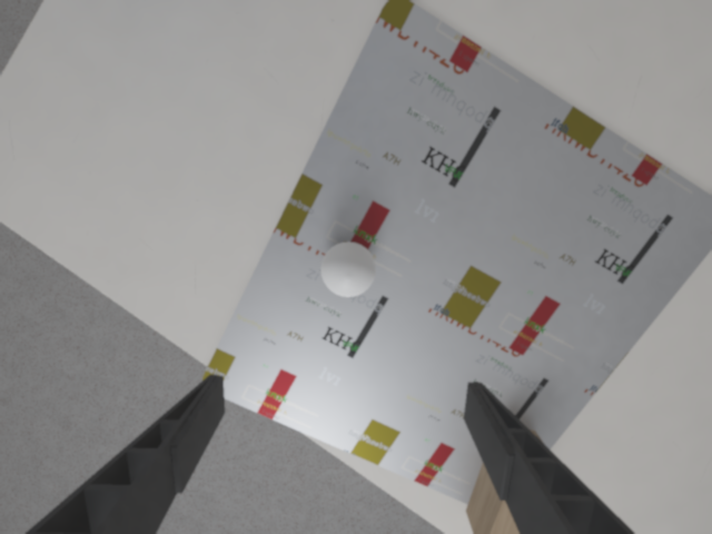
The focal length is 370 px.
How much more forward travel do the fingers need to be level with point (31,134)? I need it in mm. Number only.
169
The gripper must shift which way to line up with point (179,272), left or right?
left
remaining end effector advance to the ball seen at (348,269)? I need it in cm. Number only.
12.9
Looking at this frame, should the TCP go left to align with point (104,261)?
Yes
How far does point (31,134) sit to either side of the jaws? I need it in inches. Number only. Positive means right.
-9.5
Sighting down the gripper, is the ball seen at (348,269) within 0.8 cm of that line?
No
